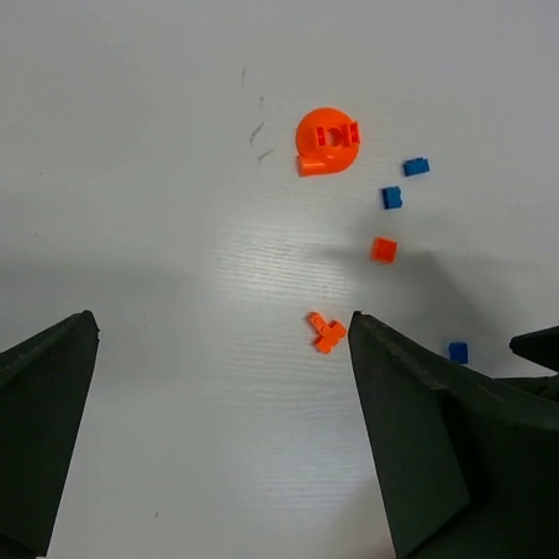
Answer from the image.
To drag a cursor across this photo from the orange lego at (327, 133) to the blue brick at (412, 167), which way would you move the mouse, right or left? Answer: Right
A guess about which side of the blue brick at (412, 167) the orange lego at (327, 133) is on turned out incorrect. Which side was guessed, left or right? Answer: Right
